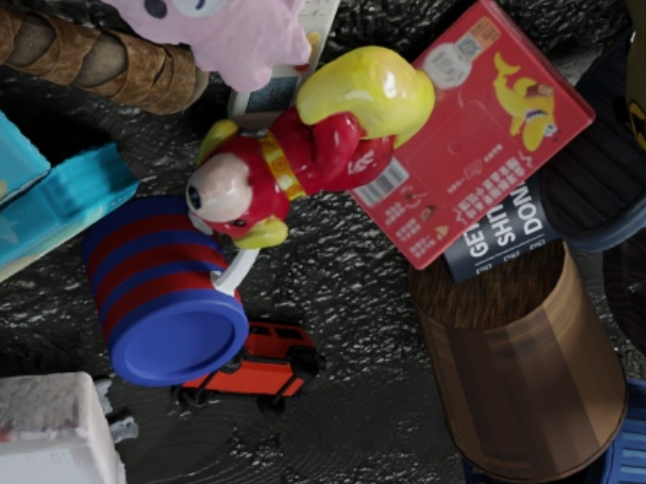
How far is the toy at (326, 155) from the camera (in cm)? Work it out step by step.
Endpoints: (193, 220), (418, 69)
True span ≈ 14.0 cm
Span in pixels = √((418 − 193)² + (220 − 69)²) = 271 px
Focal length ≈ 1330 px
Distance from the camera = focal length × true span / span in pixels = 1330 × 14.0 / 271 = 68.7 cm
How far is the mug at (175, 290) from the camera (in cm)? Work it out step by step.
Endpoints: (134, 198), (194, 380)
True span ≈ 10.5 cm
Span in pixels = √((194 − 134)² + (380 − 198)²) = 192 px
Distance from the camera = focal length × true span / span in pixels = 1330 × 10.5 / 192 = 72.7 cm
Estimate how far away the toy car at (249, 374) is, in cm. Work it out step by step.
Endpoints: (184, 411), (287, 317)
True span ≈ 8.8 cm
Span in pixels = √((287 − 184)² + (411 − 317)²) = 139 px
Distance from the camera = focal length × true span / span in pixels = 1330 × 8.8 / 139 = 84.2 cm
